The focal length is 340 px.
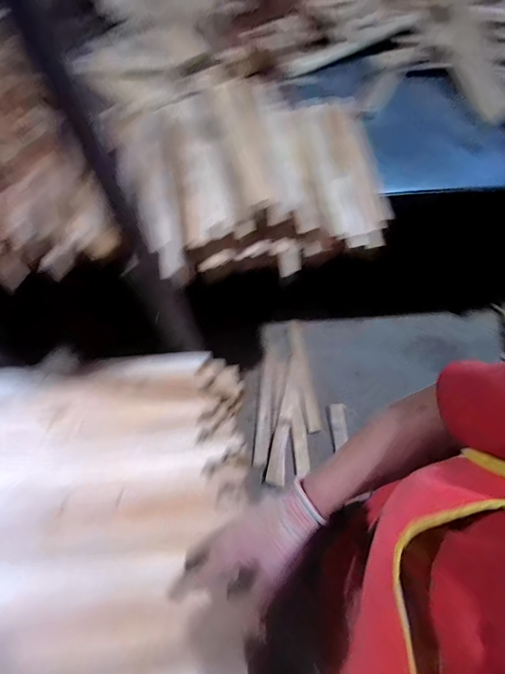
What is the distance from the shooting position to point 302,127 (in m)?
0.865

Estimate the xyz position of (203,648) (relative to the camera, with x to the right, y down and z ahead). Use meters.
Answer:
(-0.062, 0.397, 0.430)

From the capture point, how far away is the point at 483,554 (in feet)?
0.659

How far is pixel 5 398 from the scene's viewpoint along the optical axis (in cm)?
65.5

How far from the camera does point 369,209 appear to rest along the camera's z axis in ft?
2.821

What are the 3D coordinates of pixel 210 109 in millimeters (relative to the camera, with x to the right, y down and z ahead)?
(-103, -559, 831)

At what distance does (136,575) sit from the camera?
0.485 meters

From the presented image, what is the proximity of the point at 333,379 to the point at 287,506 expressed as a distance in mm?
1138

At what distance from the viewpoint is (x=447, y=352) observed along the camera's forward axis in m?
1.517

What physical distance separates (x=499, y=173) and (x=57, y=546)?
1605 mm

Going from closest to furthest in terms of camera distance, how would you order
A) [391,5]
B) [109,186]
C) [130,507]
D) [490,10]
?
[130,507] → [109,186] → [490,10] → [391,5]

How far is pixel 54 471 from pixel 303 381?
105.6 cm

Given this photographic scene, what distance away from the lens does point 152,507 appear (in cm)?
53.6

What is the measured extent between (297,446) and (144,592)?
973mm

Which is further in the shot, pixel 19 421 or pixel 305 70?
pixel 305 70

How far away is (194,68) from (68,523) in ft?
3.977

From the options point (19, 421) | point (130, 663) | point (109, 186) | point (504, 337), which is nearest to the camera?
point (130, 663)

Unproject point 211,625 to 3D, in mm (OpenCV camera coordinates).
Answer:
(-54, 384, 450)

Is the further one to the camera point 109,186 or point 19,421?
point 109,186

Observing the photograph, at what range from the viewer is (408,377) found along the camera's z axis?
1502 mm

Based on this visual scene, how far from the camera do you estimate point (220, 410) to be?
2.334 ft

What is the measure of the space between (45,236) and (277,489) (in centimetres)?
111.2
